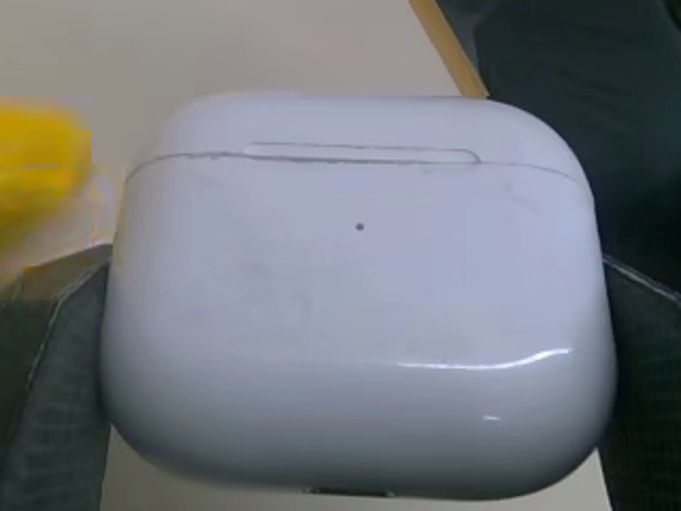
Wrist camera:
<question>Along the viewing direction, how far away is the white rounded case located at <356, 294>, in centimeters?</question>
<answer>8.0 centimeters</answer>
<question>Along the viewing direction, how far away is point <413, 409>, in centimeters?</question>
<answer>7.7 centimeters</answer>
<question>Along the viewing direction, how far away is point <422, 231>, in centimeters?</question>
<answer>8.4 centimeters</answer>
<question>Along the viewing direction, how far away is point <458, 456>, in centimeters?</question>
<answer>7.7 centimeters</answer>
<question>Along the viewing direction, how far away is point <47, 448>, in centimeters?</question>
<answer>6.8 centimeters</answer>
